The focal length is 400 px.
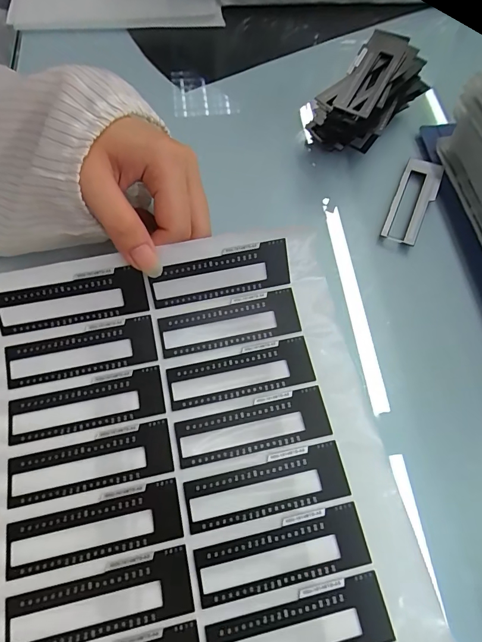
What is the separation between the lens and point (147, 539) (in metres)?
0.20

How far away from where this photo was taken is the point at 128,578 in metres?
0.20

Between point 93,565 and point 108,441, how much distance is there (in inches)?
2.34

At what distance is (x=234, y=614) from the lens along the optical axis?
0.626 ft

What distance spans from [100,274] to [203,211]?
0.239 feet

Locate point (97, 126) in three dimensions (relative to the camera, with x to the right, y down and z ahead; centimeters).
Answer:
(-7.7, -10.6, 21.4)

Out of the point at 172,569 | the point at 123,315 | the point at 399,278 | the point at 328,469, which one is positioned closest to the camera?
the point at 172,569

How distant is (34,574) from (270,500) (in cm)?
12.1

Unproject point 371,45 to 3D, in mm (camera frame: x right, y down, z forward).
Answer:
(97, -205, 294)

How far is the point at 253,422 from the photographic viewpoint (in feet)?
0.74

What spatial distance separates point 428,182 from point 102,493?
31.8 centimetres

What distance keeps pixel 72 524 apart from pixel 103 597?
0.04 metres

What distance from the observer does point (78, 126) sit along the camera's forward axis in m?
0.21

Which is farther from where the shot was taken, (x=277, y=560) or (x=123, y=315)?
(x=123, y=315)

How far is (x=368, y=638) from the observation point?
0.19 meters

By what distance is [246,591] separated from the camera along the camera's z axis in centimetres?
19.5

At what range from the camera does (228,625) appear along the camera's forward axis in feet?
0.62

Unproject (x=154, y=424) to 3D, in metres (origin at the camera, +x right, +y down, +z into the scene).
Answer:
(-0.049, 0.059, 0.226)

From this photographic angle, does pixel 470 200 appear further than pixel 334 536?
Yes

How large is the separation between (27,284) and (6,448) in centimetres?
9.3

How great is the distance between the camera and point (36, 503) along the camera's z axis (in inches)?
8.16

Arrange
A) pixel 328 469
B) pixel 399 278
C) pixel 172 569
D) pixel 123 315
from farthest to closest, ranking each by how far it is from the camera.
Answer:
1. pixel 399 278
2. pixel 123 315
3. pixel 328 469
4. pixel 172 569

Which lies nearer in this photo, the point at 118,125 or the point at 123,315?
the point at 118,125
